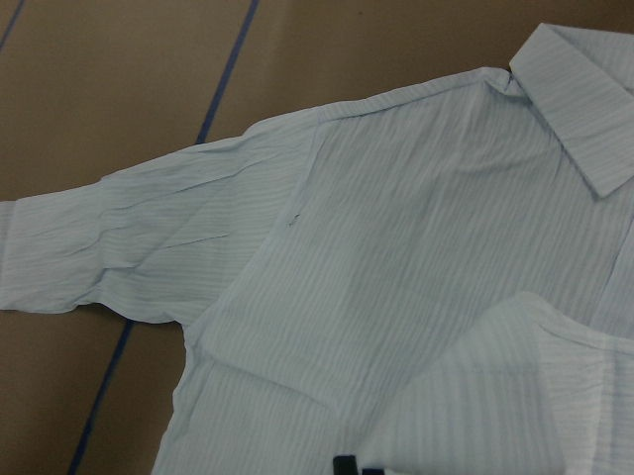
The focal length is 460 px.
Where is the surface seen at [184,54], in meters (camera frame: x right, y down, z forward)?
(-0.140, -0.190, 0.480)

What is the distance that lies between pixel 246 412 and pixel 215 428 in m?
0.03

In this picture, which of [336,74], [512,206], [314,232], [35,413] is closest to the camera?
[512,206]

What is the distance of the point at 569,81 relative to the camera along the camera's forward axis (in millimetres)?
325

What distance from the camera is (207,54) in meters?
0.47

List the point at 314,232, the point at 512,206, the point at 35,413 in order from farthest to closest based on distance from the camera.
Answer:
the point at 35,413
the point at 314,232
the point at 512,206

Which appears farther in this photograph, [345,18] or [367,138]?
[345,18]

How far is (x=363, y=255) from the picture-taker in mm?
351

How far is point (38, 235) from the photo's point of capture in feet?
1.61

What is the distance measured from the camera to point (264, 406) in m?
0.35

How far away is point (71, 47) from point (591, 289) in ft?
1.98

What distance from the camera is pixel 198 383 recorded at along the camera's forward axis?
0.37 m

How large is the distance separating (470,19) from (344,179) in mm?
163

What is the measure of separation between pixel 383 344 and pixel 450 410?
0.13m

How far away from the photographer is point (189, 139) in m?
0.45

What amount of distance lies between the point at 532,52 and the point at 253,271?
0.27 metres

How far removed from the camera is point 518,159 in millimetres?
326

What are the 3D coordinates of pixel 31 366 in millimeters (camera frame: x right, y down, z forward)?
(-285, 130, 453)

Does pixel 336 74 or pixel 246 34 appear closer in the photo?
pixel 336 74

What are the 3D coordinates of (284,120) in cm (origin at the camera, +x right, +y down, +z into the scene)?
(-3.0, -10.4, 41.1)

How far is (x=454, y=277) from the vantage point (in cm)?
32.2

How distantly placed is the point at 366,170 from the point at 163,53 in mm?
278

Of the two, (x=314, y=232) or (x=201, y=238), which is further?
(x=201, y=238)
